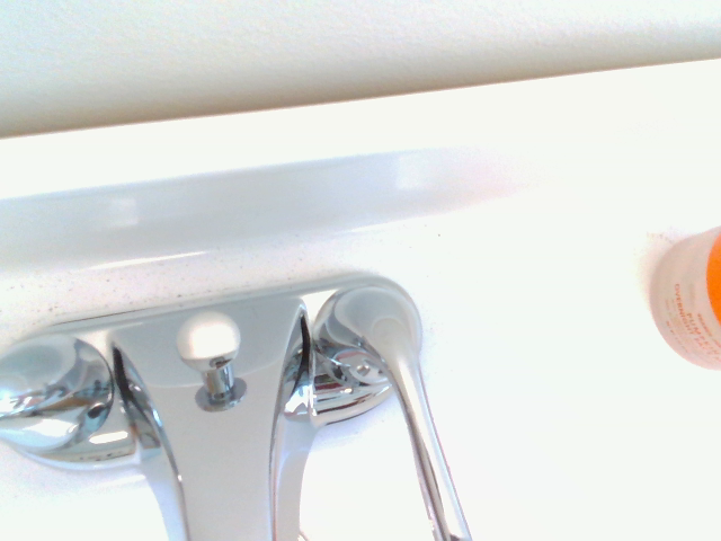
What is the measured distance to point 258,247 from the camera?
0.299 metres

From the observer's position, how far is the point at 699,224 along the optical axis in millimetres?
317

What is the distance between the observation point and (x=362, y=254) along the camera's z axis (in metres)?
0.298

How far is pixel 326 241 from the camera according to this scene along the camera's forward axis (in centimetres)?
29.9
